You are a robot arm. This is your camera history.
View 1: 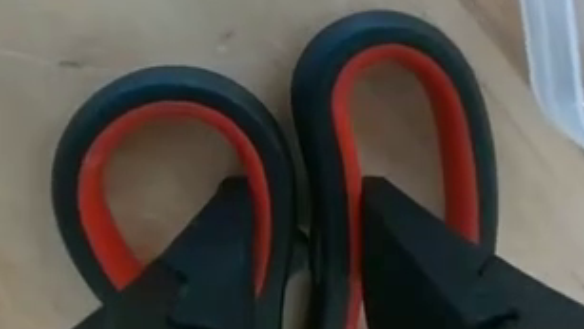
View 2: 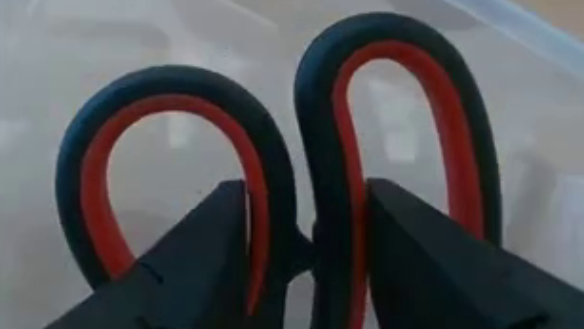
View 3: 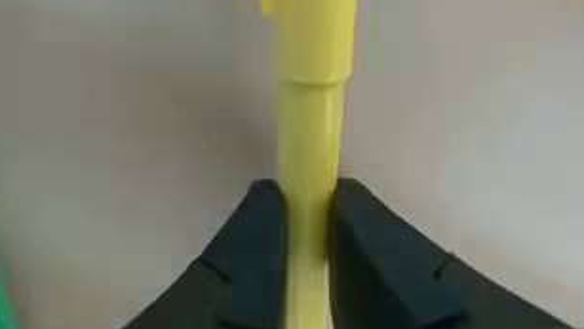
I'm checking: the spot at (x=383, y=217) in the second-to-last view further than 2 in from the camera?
Yes
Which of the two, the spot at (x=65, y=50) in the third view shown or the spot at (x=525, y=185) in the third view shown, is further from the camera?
The spot at (x=525, y=185) in the third view shown.
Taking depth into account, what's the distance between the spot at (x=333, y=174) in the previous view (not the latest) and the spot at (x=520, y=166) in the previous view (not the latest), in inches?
Straight line: 2.5 in.
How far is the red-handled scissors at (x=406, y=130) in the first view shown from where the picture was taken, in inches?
4.1 in.
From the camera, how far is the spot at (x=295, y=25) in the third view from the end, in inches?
The spot at (x=295, y=25) in the third view from the end sits about 3.7 in away.
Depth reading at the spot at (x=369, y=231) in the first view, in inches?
Around 3.6 in.
